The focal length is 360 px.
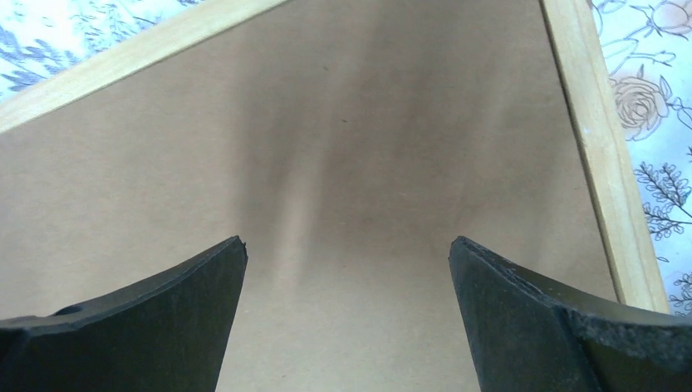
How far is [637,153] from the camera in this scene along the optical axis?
6.08 inches

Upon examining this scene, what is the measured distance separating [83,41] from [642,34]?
10.43 inches

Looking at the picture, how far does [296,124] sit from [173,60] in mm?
68

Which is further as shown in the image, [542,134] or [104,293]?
[104,293]

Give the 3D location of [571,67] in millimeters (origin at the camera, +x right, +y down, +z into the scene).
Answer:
(94, -54, 148)

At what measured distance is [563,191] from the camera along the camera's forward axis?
0.155 m

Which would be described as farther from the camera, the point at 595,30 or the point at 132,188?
the point at 132,188

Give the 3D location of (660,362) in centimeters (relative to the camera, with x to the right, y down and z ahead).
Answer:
(4.4, 2.3, 5.0)

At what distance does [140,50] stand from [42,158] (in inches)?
3.27

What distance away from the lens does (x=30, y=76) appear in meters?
0.198

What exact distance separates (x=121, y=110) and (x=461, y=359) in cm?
20.9

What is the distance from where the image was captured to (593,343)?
61mm

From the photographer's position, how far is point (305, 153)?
0.169 meters

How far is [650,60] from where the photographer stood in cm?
14.8

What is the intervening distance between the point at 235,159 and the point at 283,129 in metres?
0.028

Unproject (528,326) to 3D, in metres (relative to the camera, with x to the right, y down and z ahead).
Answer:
(0.043, 0.031, 0.083)

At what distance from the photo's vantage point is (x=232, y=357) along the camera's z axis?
19.3 centimetres

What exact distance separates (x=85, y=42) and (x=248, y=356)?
0.188m

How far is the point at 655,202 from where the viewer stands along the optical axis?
156 mm

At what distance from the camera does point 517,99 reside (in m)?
0.154

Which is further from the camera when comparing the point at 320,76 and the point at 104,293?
the point at 104,293
